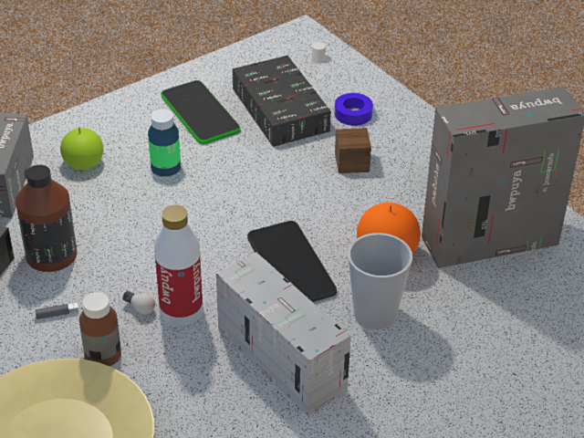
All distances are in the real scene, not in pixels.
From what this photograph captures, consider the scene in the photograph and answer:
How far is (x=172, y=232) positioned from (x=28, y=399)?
0.254 m

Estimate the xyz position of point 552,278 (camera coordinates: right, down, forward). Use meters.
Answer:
(0.337, 0.077, 1.599)

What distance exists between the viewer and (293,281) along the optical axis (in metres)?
1.579

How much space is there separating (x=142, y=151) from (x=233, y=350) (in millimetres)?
410

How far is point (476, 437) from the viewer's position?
140.6 cm

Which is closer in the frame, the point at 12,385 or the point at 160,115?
the point at 12,385

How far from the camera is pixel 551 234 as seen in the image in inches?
64.13

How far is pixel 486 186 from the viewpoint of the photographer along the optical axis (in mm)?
1536

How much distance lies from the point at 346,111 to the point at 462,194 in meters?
0.349

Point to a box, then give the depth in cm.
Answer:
(283, 333), 139.3 cm

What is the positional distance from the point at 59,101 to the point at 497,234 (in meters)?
1.630

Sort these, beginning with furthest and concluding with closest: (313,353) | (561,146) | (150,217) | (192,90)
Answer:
(192,90) > (150,217) > (561,146) > (313,353)

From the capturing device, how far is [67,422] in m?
1.410

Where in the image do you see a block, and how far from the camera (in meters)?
[352,151], 1.728 meters

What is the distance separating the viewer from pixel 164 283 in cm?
148.7

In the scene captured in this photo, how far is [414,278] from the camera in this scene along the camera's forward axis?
159.7cm

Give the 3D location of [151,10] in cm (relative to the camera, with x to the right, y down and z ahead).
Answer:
(-37.4, -55.3, 327.9)

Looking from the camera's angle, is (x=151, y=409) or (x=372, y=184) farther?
(x=372, y=184)

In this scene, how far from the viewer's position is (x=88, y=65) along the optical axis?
3.088 m
